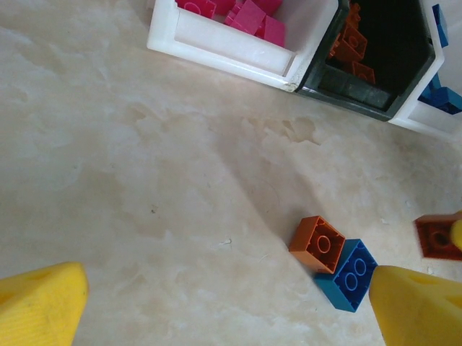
Getting the blue brick at pixel column 446, row 100 to the orange-brown lego at pixel column 316, row 244 means moving it which way on screen, right or left?
Left.
Moving the orange-brown lego at pixel column 316, row 244 toward the blue brick at pixel column 446, row 100: up or down, as seen in the picture?
Up.
Moving the black container at pixel column 400, row 52 horizontally to reach the orange-brown lego at pixel column 316, row 244: right or left?
Left.
In the wrist camera image, which vertical direction is the blue lego at pixel column 345, row 287 from the black container at pixel column 400, row 52? Reply with down or up.
Down.
Which way must the blue brick at pixel column 446, row 100 move to reach the blue lego at pixel column 345, row 287, left or right?
Left.
